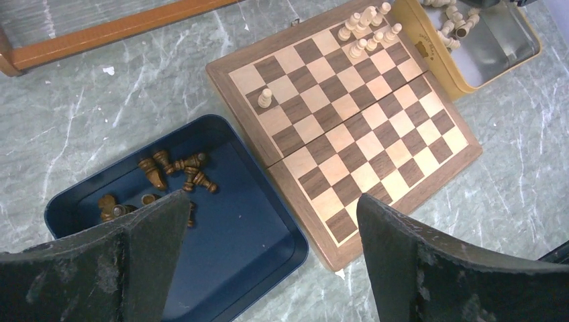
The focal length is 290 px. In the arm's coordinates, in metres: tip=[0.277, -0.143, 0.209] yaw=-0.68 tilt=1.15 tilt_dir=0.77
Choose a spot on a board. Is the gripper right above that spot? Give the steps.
Board: pixel (390, 155)
Going straight down, the gripper lands at: (236, 218)
Offset right in the picture ≈ 0.193 m
Offset up in the picture ≈ 0.083 m
Picture right, in the arm's axes = (cos(yaw), sin(yaw)) = (cos(-0.68), sin(-0.68)) = (0.778, -0.629)
Picture up, in the arm's axes = (-sin(yaw), cos(yaw)) = (0.629, 0.778)
Move = offset right × picture right + offset up × picture up = 0.193 × (0.778, -0.629) + 0.083 × (0.629, 0.778) = (0.202, -0.057) m
New position = tip + move = (0.277, -0.143) + (0.202, -0.057) = (0.479, -0.200) m
Distance to move = √(0.202² + (-0.057)²) = 0.210 m
Lined up (within 0.02 m)? 0.210 ≥ 0.02, so no
